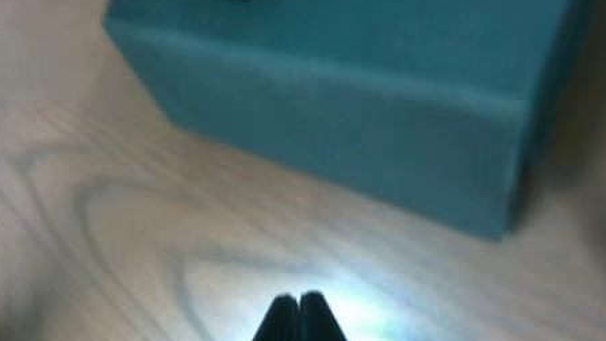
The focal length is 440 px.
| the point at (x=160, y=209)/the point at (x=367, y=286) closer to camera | The point at (x=367, y=286) |
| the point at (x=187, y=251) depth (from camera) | 10.5 in |
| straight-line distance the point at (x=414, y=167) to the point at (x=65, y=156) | 11.5 in |
